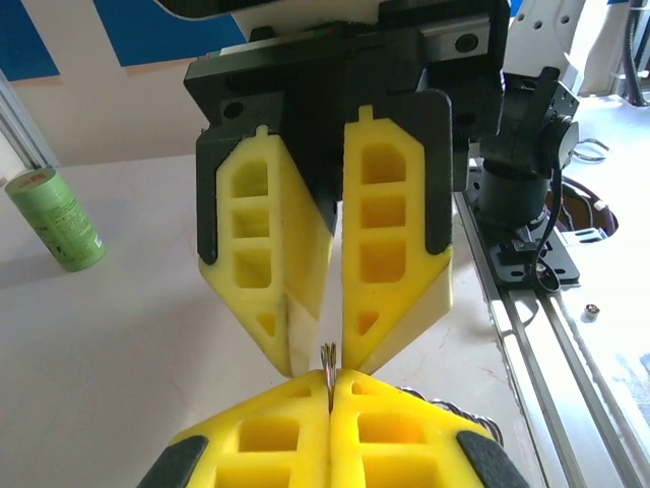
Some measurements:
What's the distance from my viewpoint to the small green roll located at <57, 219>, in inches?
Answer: The small green roll located at <57, 219> sits about 16.2 in away.
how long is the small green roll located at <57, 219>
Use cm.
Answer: Somewhere around 11.6 cm.
